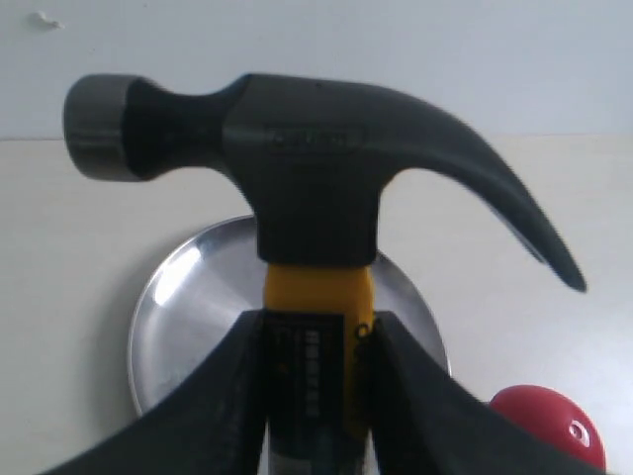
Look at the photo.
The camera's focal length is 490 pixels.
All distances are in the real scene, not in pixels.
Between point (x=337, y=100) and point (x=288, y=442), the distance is 7 cm.
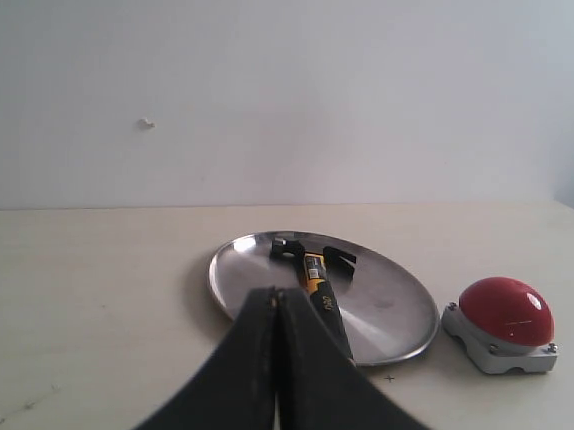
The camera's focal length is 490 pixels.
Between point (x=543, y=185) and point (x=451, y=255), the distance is 45 cm.
